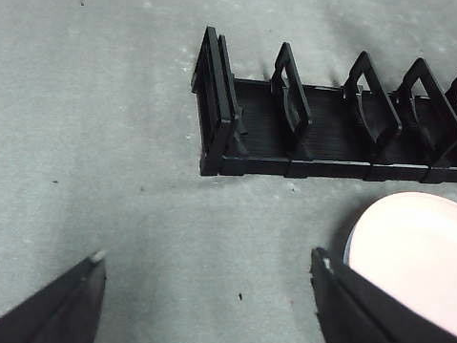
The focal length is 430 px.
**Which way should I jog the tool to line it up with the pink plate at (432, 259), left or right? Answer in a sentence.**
To line up with the pink plate at (432, 259), the gripper must shift right.

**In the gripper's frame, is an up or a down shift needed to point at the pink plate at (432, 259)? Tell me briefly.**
Move down.

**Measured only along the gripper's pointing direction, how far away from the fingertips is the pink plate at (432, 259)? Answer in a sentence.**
The gripper's remaining advance to be level with the pink plate at (432, 259) is 23.4 cm.

